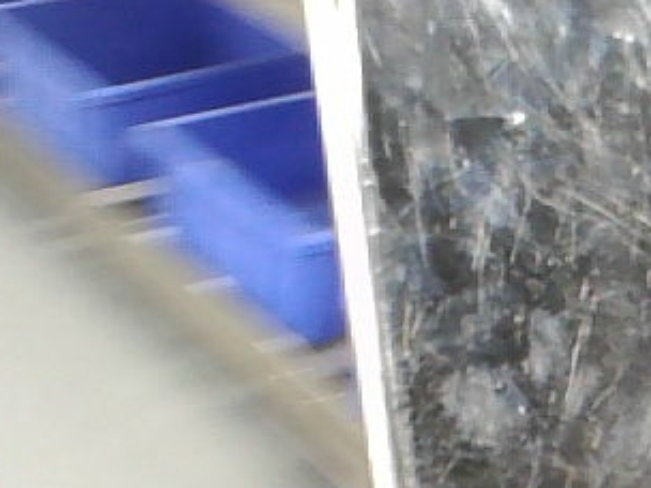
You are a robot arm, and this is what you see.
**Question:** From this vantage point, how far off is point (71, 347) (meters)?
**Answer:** 1.696 meters

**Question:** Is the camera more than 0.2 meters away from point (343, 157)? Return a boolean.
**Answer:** false

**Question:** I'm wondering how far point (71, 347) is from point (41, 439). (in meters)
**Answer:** 0.273 meters

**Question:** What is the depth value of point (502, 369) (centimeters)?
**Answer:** 16.2 centimeters

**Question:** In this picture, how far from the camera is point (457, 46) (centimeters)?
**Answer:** 16.2 centimeters

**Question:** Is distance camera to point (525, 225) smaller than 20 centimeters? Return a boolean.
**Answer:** true

